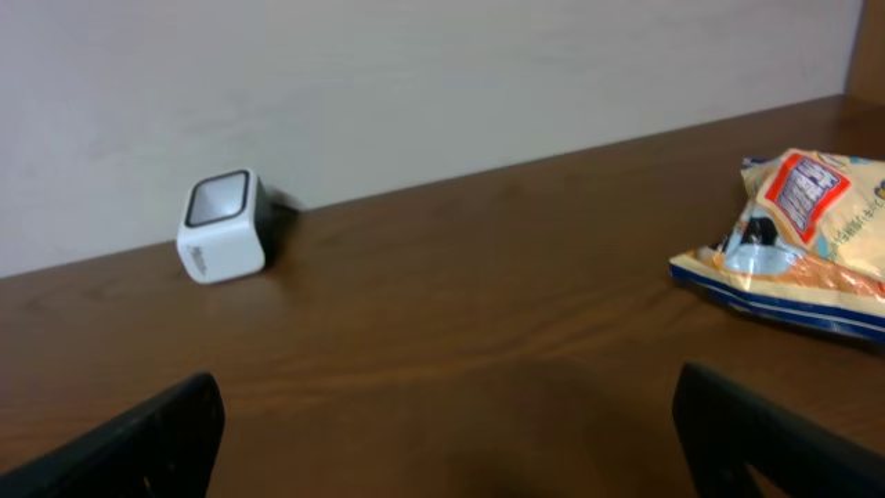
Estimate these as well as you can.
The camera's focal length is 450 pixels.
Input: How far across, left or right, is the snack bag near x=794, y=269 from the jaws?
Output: 8.5 in to the right or so.
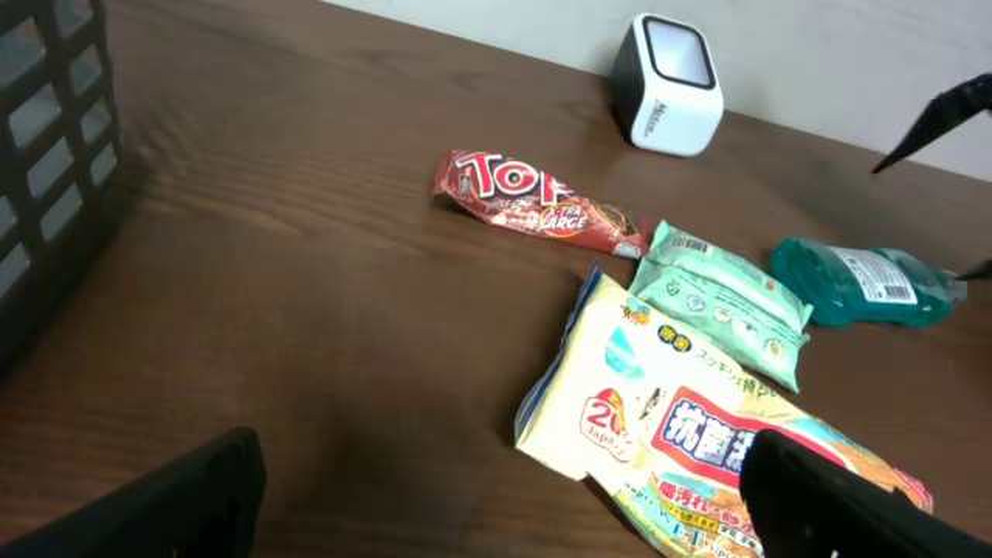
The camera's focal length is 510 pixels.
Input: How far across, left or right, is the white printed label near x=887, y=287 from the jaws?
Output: 11.6 in to the right or so.
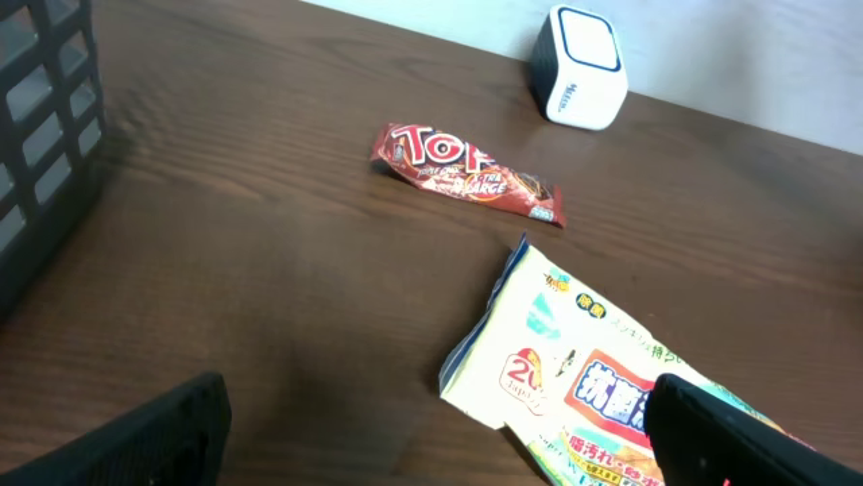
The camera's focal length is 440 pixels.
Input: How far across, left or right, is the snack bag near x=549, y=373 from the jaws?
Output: 2.4 in to the right or so.
